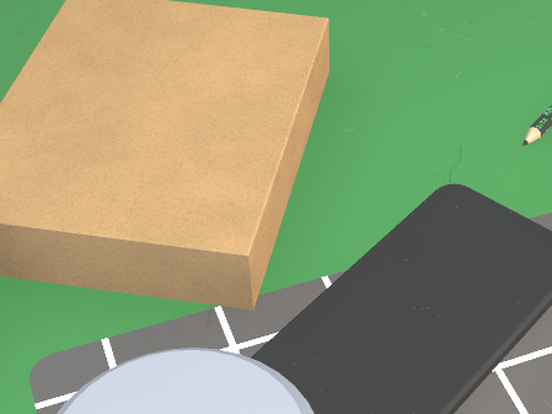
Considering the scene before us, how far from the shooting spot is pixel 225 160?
1.607 ft

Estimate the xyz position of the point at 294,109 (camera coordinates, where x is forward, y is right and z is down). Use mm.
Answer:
(512, 8, -43)

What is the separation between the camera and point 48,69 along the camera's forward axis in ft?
1.771

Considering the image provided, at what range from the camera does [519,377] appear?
0.442 meters

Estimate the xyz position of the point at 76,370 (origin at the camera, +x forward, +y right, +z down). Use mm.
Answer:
(456, -76, 63)

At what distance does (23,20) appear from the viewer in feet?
2.060

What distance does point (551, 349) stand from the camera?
1.481ft

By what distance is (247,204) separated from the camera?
47.0 cm

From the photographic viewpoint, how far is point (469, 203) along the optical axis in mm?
501

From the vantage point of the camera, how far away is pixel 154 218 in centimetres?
46.7
